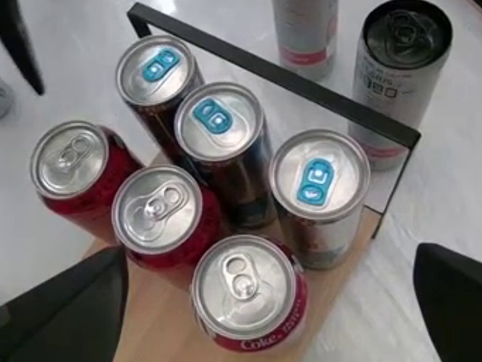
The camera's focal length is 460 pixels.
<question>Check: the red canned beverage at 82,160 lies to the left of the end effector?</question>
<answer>yes</answer>
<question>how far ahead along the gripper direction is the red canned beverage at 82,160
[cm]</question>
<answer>approx. 17.9 centimetres</answer>
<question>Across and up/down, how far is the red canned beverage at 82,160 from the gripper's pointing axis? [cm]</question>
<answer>10.1 centimetres left, 2.3 centimetres down</answer>
